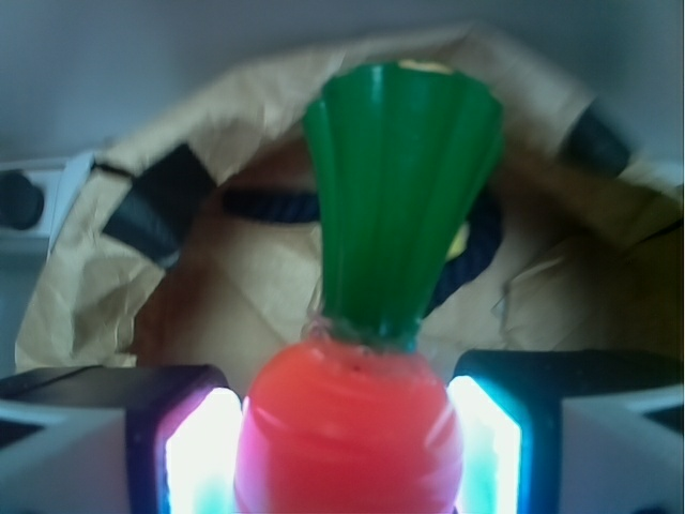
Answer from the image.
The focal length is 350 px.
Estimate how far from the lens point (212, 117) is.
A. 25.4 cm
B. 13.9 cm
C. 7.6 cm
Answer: B
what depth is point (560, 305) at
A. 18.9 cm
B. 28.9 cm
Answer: A
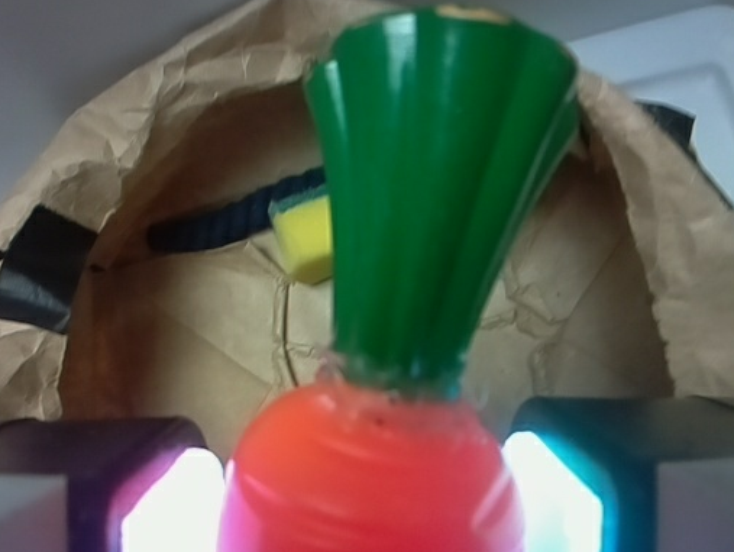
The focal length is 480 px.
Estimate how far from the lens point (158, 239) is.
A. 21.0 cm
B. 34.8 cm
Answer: A
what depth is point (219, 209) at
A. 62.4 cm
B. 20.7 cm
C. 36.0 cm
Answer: B
